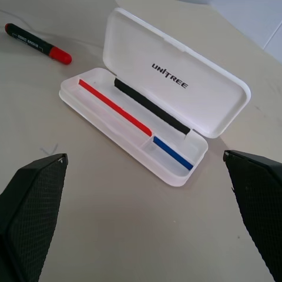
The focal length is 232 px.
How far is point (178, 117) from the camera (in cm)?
29.7
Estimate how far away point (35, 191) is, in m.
0.069
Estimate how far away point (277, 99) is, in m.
0.460
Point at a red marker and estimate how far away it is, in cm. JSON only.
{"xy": [37, 42], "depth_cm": 34.7}
